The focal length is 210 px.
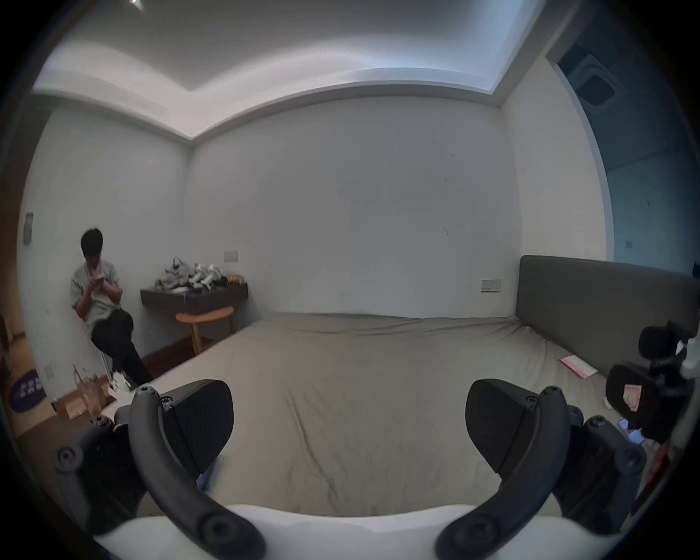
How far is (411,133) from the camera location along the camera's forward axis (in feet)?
4.230

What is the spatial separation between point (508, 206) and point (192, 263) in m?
2.973

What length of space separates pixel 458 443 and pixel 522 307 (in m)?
1.289

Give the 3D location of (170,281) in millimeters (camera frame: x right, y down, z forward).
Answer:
(-1581, 6, 1376)

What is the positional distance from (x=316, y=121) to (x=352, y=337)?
1705 millimetres

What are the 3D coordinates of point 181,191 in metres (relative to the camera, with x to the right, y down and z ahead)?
(-1.855, -0.979, 1.628)

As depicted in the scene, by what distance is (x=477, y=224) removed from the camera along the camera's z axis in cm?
130.7

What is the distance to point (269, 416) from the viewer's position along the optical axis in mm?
524

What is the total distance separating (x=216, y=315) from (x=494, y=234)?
6.711 ft

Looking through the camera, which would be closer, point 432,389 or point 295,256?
point 432,389

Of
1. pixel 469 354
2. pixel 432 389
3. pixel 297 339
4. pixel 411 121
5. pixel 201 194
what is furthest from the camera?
pixel 201 194

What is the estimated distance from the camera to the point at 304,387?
699mm

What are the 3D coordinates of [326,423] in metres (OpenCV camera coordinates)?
(-0.071, 0.423, 0.517)

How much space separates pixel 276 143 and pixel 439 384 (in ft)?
6.618

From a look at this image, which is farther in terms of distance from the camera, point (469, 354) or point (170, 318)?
point (170, 318)

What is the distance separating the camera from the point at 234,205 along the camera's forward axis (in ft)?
5.240

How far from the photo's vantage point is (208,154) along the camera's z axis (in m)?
1.588

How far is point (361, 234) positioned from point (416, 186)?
54.5cm

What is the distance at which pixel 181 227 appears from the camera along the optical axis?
5.600 feet

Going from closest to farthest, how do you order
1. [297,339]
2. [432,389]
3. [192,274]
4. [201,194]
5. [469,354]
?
[432,389], [469,354], [297,339], [192,274], [201,194]

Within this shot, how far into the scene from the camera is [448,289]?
1408 millimetres

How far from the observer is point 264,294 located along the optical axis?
1654 millimetres

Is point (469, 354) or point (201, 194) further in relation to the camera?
point (201, 194)
